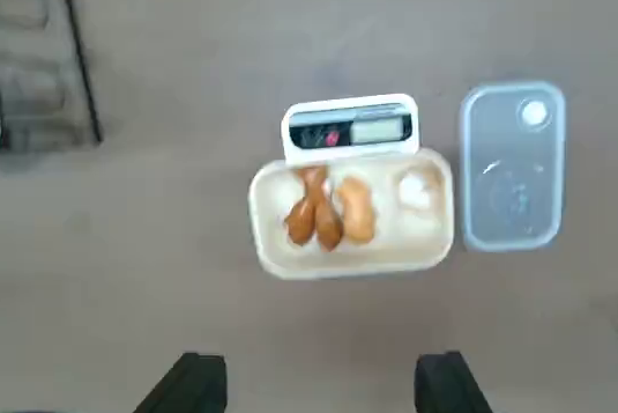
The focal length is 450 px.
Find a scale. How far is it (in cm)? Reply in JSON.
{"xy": [350, 131], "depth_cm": 49.6}
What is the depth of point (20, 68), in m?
0.500
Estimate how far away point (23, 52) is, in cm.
49.5
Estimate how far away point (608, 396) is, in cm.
59.4
